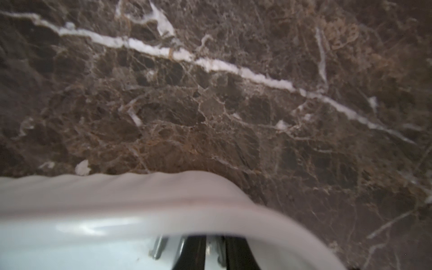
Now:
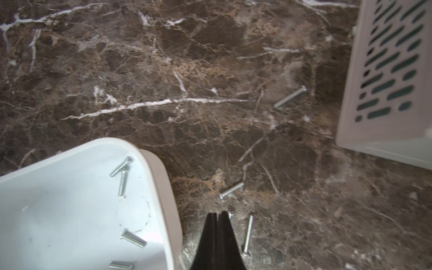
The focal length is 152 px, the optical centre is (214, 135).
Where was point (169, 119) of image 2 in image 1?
[280, 124]
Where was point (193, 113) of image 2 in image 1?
[325, 130]
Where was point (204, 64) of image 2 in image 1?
[374, 42]
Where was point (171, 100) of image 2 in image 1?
[293, 88]
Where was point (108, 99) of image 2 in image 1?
[153, 20]
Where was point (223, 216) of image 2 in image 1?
on the gripper
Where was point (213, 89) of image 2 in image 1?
[372, 100]
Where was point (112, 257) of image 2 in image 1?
out of view
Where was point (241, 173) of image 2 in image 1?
[364, 257]
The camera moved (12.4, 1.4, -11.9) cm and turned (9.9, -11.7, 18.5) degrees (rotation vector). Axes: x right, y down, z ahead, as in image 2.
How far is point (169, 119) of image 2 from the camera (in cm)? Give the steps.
In image 1: (280, 124)
Lens distortion: small
Without the rotation = (280, 124) rotated by (-9.9, 11.7, -18.5) degrees = (316, 122)
Shift in x = 316 - 169 = 147 px
Pixels from centre = 316 - 214 = 102 px
Depth = (focal length * move right - pixels from centre * move ahead) / shift = (152 * 12.4 - 102 * (-11.9)) / 147 = (1884.8 - (-1213.8)) / 147 = 3098.6 / 147 = 21.1 cm
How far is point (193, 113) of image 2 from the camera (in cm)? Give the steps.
In image 1: (325, 130)
Lens distortion: small
Without the rotation = (325, 130) rotated by (-9.9, 11.7, -18.5) degrees = (374, 110)
Shift in x = 374 - 193 = 181 px
Pixels from centre = 374 - 214 = 160 px
Depth = (focal length * move right - pixels from centre * move ahead) / shift = (152 * 12.4 - 160 * (-11.9)) / 181 = (1884.8 - (-1904)) / 181 = 3788.8 / 181 = 20.9 cm
